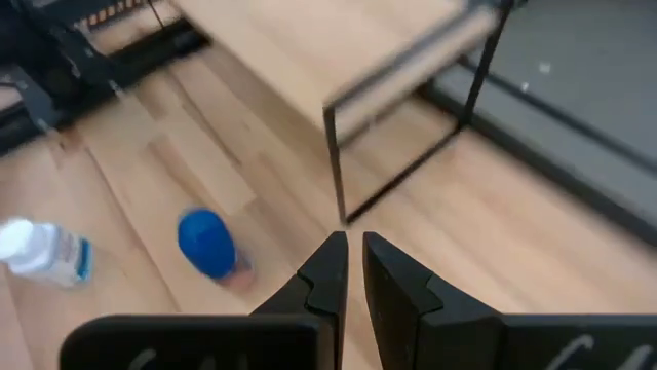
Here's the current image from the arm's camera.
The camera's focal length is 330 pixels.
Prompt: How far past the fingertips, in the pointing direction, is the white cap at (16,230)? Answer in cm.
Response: 17.7

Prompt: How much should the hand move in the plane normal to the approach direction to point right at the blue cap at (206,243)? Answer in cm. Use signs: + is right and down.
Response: [-11.0, 8.2]

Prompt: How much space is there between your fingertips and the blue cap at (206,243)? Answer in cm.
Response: 19.7

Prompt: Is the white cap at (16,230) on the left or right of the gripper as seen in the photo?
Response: left

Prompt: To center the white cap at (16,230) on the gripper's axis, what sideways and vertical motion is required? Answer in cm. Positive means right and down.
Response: [-30.0, 9.0]

